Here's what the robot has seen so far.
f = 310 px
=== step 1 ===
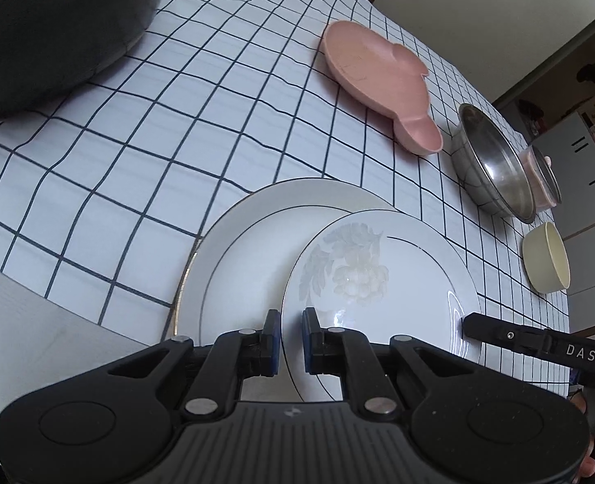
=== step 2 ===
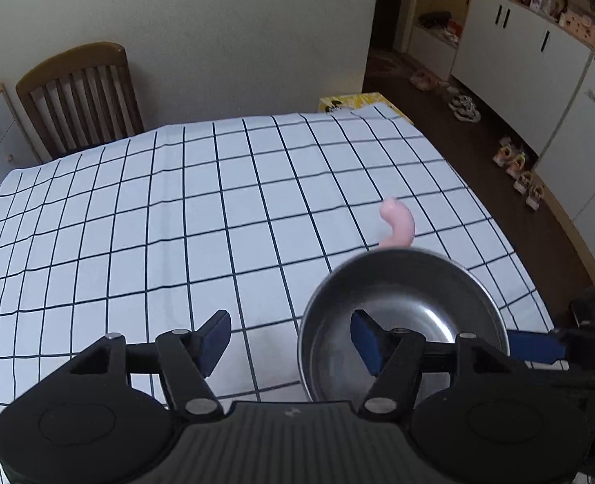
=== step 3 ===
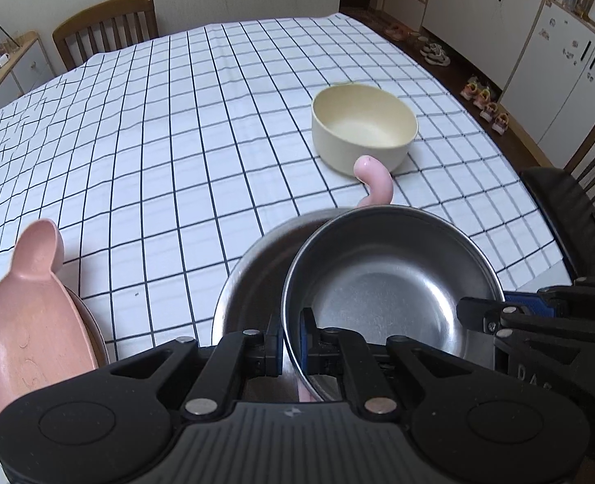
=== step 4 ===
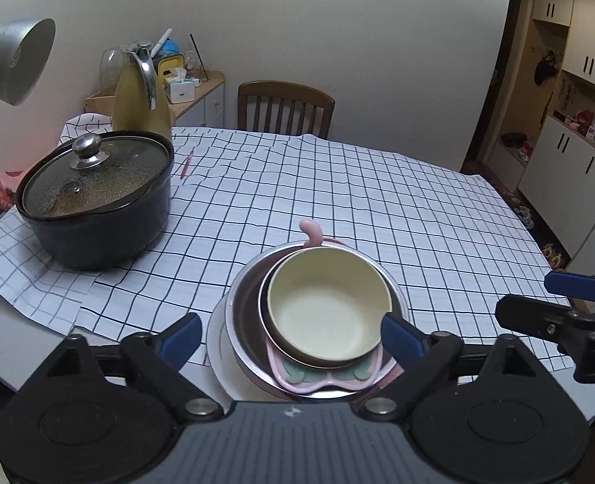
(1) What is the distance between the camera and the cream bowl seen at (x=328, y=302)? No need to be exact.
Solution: 0.30 m
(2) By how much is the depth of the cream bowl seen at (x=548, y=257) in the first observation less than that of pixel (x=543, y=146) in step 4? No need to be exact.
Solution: 1.56 m
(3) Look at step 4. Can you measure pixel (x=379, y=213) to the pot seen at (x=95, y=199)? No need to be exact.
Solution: 0.49 m
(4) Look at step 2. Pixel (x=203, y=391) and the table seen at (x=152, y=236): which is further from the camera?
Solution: The table seen at (x=152, y=236)
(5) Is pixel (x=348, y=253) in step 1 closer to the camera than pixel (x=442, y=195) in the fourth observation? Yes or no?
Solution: Yes
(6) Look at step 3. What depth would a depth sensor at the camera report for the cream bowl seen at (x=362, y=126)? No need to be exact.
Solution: 0.35 m
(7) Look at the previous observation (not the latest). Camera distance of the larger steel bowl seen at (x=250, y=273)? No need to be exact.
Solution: 0.18 m
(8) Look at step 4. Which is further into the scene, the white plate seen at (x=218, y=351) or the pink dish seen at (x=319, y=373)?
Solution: The white plate
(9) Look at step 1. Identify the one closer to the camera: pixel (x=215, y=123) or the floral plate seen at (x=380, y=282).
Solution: The floral plate seen at (x=380, y=282)
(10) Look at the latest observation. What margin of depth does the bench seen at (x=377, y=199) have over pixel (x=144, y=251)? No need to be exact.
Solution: 0.19 m
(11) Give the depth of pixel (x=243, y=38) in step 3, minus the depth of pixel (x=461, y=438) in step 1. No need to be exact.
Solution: 0.43 m
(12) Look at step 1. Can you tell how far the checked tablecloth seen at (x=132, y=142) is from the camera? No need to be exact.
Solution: 0.19 m
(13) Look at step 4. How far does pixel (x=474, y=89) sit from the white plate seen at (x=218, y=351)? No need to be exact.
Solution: 1.55 m
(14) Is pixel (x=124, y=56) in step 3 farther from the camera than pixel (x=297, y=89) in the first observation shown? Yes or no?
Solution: Yes
